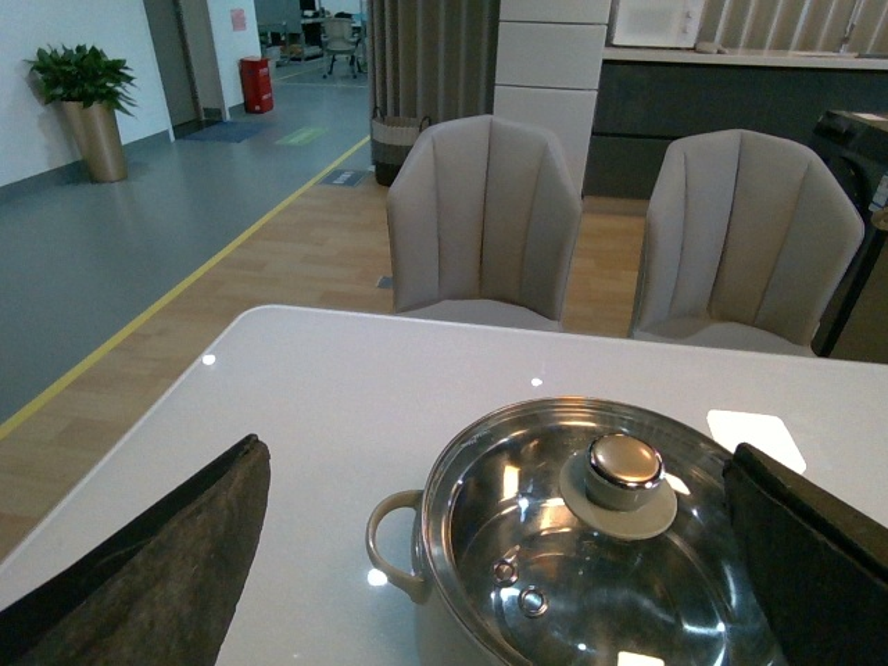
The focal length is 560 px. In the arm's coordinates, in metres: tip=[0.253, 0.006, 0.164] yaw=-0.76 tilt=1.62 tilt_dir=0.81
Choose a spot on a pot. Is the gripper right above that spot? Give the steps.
Pot: at (416, 576)
Spot straight below the gripper: below the picture
Error right in the picture ≈ -0.017 m
Error up in the picture ≈ 0.155 m
Picture right, in the arm's axes = (cos(yaw), sin(yaw)) = (cos(-0.76), sin(-0.76)) = (0.725, -0.689)
Picture up, in the arm's axes = (-sin(yaw), cos(yaw)) = (0.689, 0.725)
Move = error right * picture right + error up * picture up = -0.017 * (0.725, -0.689) + 0.155 * (0.689, 0.725) = (0.094, 0.124) m
Goal = tip + move = (0.253, 0.006) + (0.094, 0.124) = (0.347, 0.130) m
Distance to move = sqrt(0.094^2 + 0.124^2) = 0.156 m
Lined up (within 0.02 m)? 0.156 >= 0.02, so no
